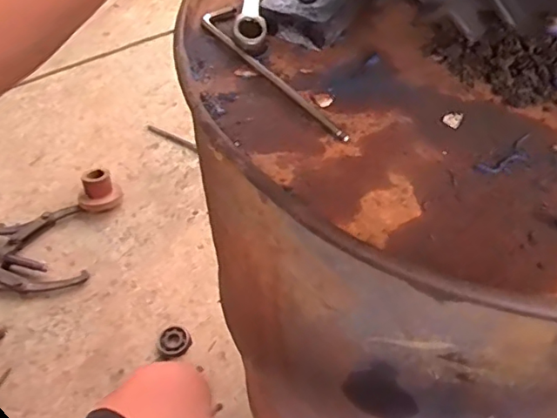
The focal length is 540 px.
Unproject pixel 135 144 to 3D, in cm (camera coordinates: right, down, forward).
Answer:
(-46.6, -20.9, 174.7)

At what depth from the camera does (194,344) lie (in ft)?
4.162

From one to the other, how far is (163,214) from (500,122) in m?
1.260

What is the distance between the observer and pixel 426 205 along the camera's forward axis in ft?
1.037

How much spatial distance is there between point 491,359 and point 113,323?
116.5 cm

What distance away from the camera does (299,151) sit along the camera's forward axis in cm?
35.2

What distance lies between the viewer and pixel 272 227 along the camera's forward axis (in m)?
0.345

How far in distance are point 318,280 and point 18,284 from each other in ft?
4.198

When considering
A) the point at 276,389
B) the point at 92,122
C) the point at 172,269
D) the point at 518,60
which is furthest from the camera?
the point at 92,122

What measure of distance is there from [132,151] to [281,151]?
1.468m

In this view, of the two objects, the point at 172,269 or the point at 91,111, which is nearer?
the point at 172,269

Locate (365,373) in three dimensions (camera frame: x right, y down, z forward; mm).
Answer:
(63, 119, 389)

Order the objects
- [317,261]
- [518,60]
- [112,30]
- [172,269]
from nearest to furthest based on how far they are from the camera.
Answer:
[317,261], [518,60], [172,269], [112,30]

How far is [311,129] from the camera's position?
368 mm

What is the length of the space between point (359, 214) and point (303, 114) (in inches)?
4.06

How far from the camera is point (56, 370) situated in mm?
1260

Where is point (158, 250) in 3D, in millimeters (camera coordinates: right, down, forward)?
(-324, 112, 1452)

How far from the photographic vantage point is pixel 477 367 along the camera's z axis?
1.034 ft

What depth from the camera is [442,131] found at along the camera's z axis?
363mm

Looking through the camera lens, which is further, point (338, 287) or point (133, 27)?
point (133, 27)

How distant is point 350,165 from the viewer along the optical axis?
342 mm

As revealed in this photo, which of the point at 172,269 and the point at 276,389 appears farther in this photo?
the point at 172,269

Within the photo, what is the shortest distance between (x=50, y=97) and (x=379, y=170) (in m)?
1.898
